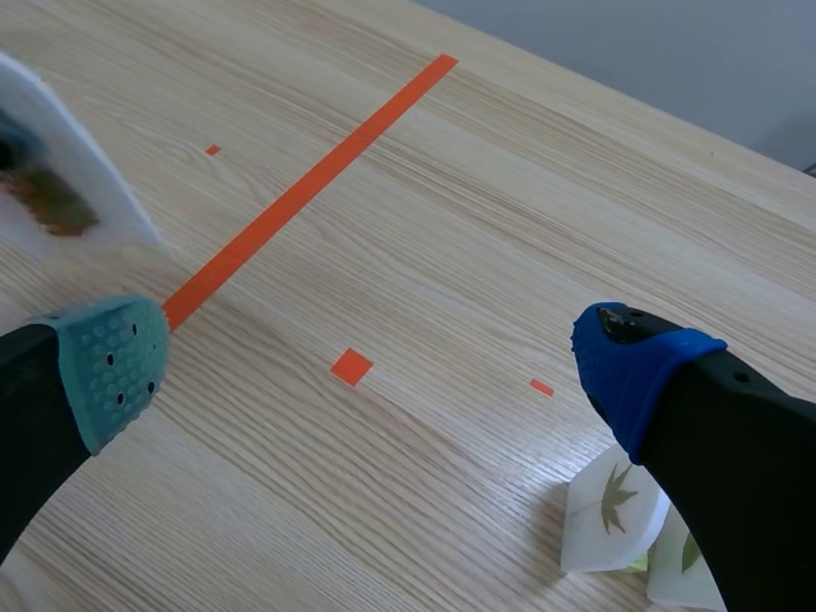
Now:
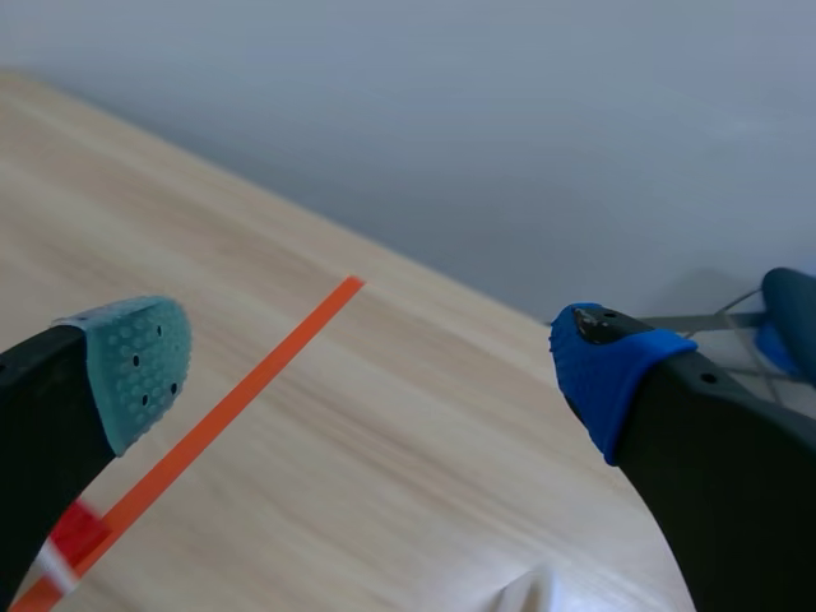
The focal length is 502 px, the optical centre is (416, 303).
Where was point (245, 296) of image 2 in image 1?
[333, 69]
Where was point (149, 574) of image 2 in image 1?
[270, 300]
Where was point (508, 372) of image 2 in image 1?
[617, 149]
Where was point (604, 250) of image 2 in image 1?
[694, 90]
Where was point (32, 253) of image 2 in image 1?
[111, 25]
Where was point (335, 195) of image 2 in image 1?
hidden
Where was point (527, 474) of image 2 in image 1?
[641, 241]
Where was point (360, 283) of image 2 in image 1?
[453, 61]
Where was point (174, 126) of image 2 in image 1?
out of view
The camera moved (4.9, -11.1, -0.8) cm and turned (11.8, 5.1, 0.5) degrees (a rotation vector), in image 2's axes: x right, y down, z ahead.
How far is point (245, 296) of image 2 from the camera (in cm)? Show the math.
Same point in image 1: (333, 69)
Lens distortion: small
Without the rotation = (333, 69) rotated by (-11.8, -5.1, -0.5) degrees = (292, 183)
Disparity in y = 183 - 296 = -113 px
Pixels from centre = 183 - 303 = -120 px
Depth = (focal length * move down - pixels from centre * move ahead) / disparity = (502 * (-11.1) - (-120) * (-0.8)) / (-113) = (-5572.2 - 96) / (-113) = -5668.2 / (-113) = 50.2 cm
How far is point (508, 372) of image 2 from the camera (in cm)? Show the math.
Same point in image 1: (617, 149)
Lens distortion: small
Without the rotation = (617, 149) rotated by (-11.8, -5.1, -0.5) degrees = (559, 258)
Disparity in y = 258 - 372 = -114 px
Pixels from centre = 258 - 303 = -45 px
Depth = (focal length * move down - pixels from centre * move ahead) / disparity = (502 * (-11.1) - (-45) * (-0.8)) / (-114) = (-5572.2 - 36) / (-114) = -5608.2 / (-114) = 49.2 cm
